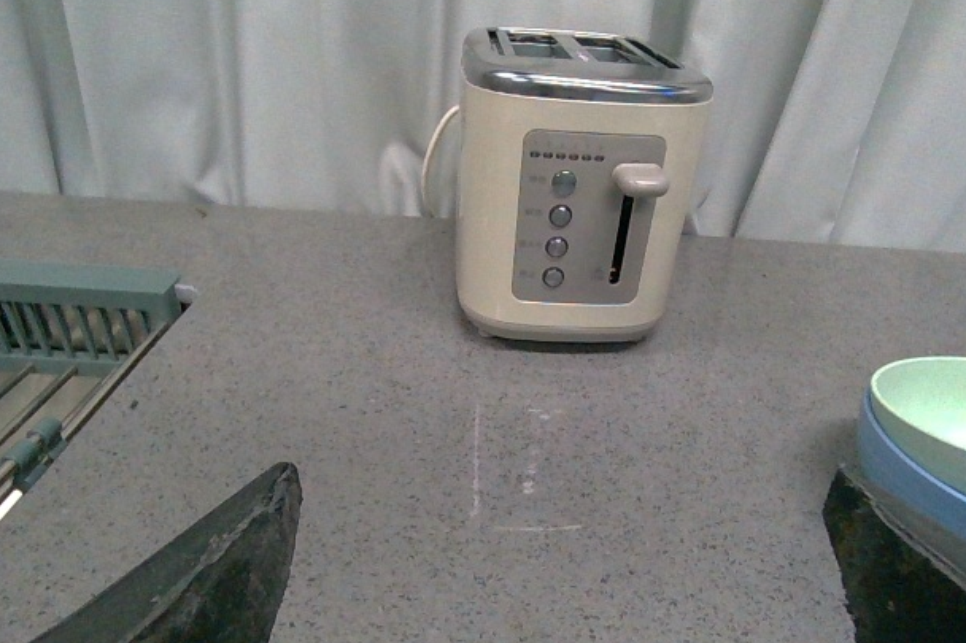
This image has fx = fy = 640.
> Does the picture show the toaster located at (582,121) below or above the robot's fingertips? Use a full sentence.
The toaster located at (582,121) appears above the robot's fingertips in the picture.
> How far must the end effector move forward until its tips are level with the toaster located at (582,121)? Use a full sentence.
To be level with the toaster, the gripper must still advance 319 mm.
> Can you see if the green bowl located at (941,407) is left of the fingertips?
nope
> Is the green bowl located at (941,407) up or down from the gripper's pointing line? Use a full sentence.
To aim directly at the green bowl located at (941,407), the end effector must shift, in its own frame, down.
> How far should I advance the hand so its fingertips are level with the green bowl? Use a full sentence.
The approach-axis offset between the TCP and the green bowl is 236 mm.
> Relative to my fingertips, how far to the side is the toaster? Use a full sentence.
The side-to-side move that centers the gripper on the toaster is 40 mm to the right.
